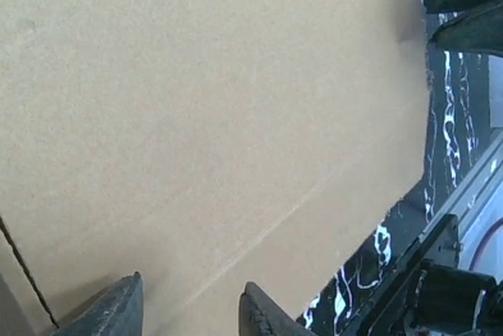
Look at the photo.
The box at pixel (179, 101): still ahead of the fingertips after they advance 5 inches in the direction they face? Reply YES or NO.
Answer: NO.
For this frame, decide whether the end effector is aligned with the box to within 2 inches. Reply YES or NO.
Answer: YES.
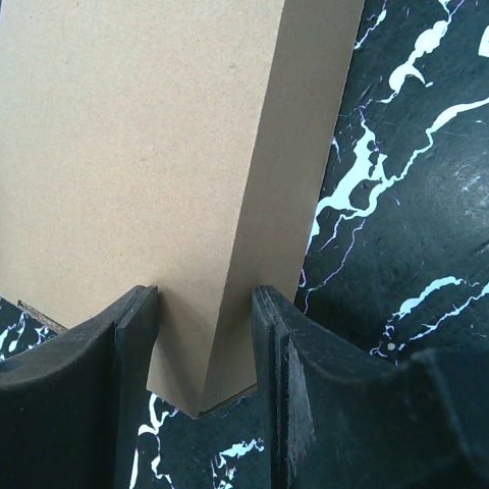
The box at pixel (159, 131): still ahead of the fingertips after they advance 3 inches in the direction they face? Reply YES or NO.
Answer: NO.
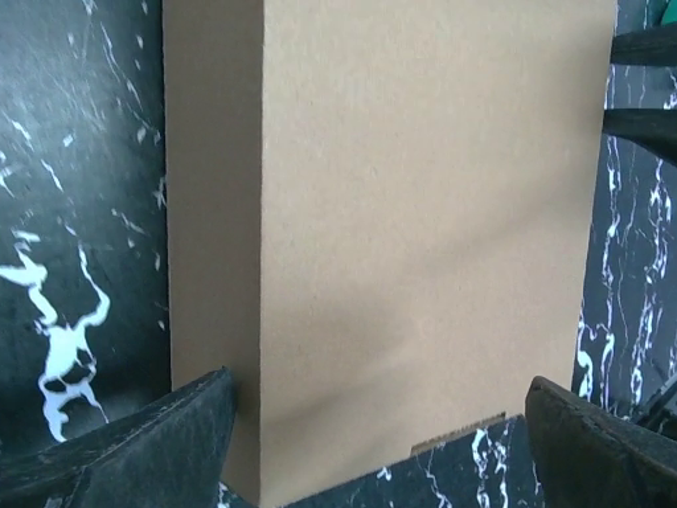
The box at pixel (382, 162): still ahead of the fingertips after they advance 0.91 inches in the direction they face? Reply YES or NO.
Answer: YES.
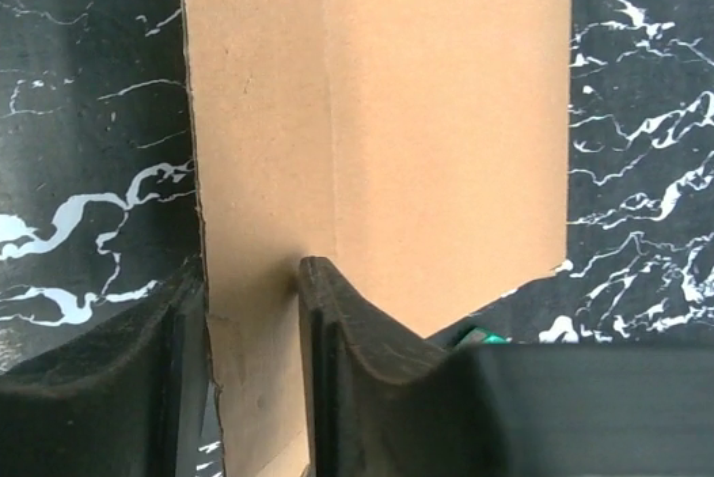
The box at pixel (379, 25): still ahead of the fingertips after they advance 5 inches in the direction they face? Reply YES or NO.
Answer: NO.
